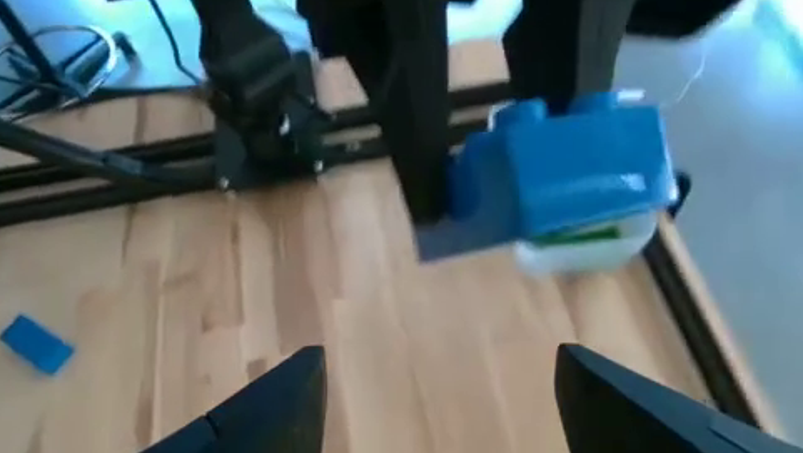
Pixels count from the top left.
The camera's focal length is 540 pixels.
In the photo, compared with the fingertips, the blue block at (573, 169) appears higher.
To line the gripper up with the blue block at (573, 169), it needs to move 24 mm to the right.
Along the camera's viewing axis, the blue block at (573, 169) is 105 mm out.
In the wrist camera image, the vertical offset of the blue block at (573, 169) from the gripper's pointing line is 38 mm up.
